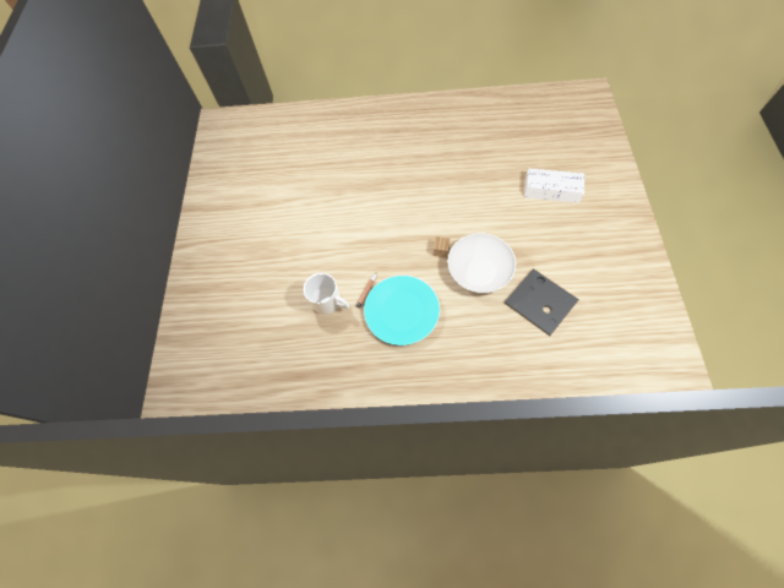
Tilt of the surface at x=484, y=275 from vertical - 90°
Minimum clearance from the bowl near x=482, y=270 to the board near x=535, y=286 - 0.032 metres
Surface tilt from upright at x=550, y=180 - 90°
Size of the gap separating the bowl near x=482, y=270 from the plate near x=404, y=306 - 0.059 metres
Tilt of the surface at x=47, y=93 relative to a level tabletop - 90°
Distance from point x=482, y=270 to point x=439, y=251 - 0.121 metres
